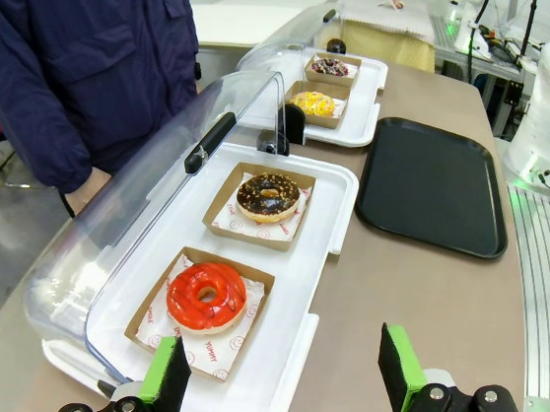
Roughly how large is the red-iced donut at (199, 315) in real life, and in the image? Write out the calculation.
Physical size ≈ 9.4 cm
Opposite edges: (167, 298), (245, 298)
Size in the image = 245 - 167 = 78 px
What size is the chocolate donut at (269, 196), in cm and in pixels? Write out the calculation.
Physical size ≈ 9.4 cm
Opposite edges: (237, 198), (299, 198)
Size in the image = 299 - 237 = 62 px
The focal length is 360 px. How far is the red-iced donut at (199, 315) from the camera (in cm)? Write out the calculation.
Distance from the camera = focal length · physical size / size in the image = 360 · 9.4 / 78 = 43.4 cm
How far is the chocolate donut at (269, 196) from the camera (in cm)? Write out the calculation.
Distance from the camera = focal length · physical size / size in the image = 360 · 9.4 / 62 = 54.6 cm
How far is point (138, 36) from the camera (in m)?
0.553
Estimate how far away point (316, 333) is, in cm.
41.6
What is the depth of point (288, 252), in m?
0.493
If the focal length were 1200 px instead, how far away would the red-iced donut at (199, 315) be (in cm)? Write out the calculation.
Distance from the camera = focal length · physical size / size in the image = 1200 · 9.4 / 78 = 144.6 cm
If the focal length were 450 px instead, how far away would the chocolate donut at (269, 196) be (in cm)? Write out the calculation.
Distance from the camera = focal length · physical size / size in the image = 450 · 9.4 / 62 = 68.2 cm
